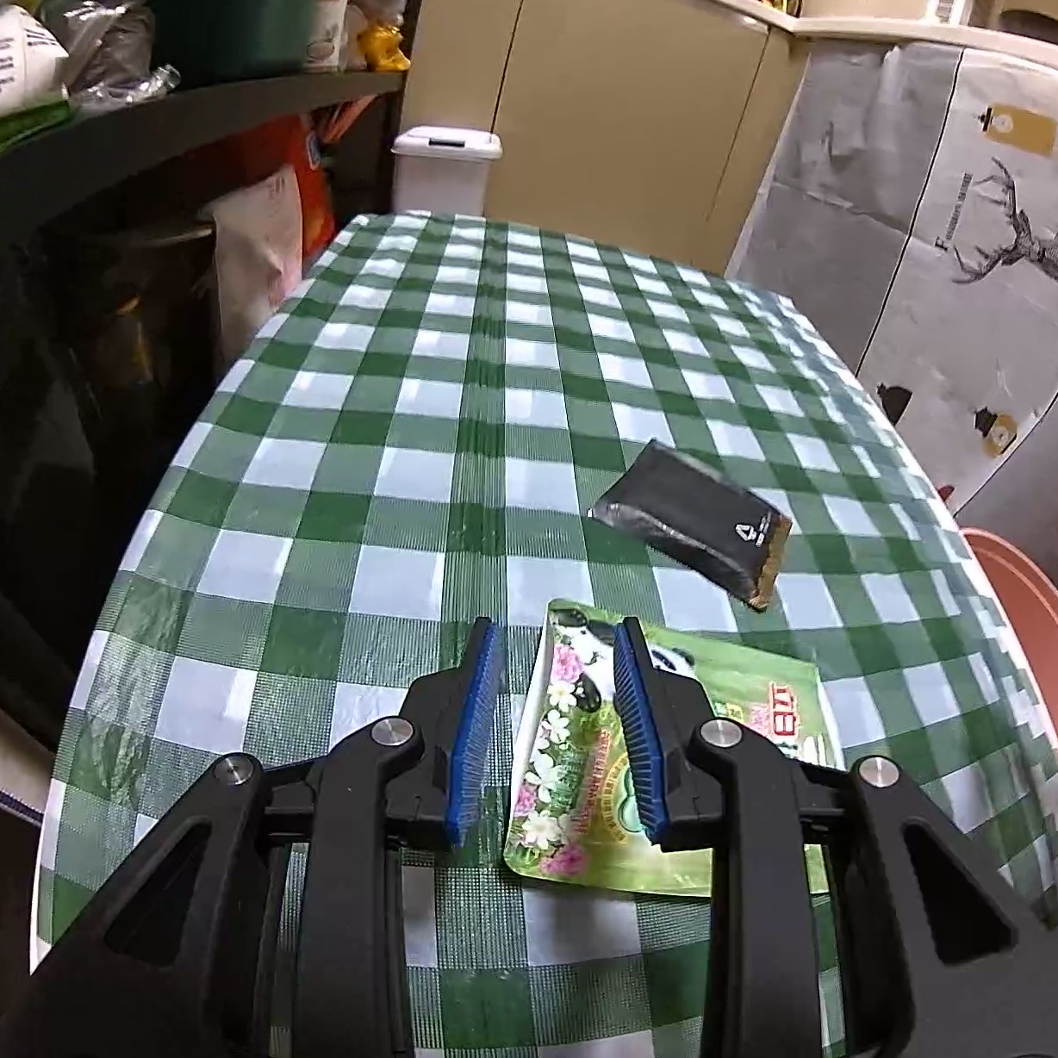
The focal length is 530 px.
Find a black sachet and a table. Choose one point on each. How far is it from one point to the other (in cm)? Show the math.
Black sachet: pixel (693, 525), depth ≈ 23.3 cm
Table: pixel (404, 421), depth ≈ 24.9 cm
Gap across the image ≈ 14.4 cm
Depth gap = 24.9 − 23.3 = 1.6 cm
Distance = √(gap across the image² + depth gap²) = √(14.4² + 1.6²) = 14.5 cm
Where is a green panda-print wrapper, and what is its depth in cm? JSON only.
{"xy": [602, 766], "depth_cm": 13.1}
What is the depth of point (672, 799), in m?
0.067
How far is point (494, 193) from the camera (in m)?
1.054
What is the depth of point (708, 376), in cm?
35.3
